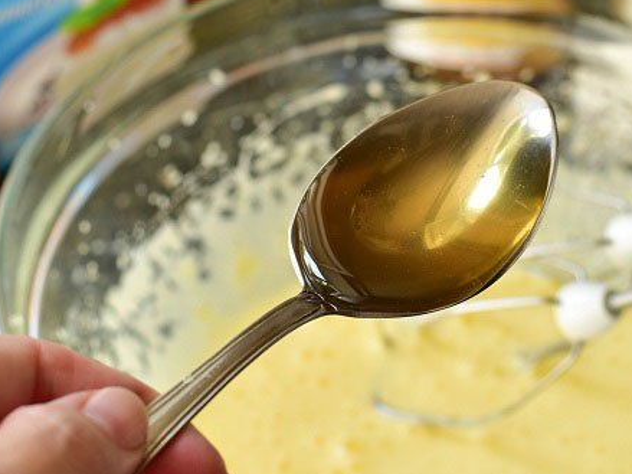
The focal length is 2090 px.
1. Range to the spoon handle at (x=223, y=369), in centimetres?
roughly 45.7 centimetres
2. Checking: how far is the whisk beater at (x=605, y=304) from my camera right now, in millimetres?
roughly 590 millimetres
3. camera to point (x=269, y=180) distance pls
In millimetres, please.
roughly 700 millimetres
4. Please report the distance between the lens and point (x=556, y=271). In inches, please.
roughly 27.3 inches
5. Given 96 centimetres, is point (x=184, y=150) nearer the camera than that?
yes
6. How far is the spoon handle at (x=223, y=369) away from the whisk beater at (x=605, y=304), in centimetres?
roughly 16.4 centimetres
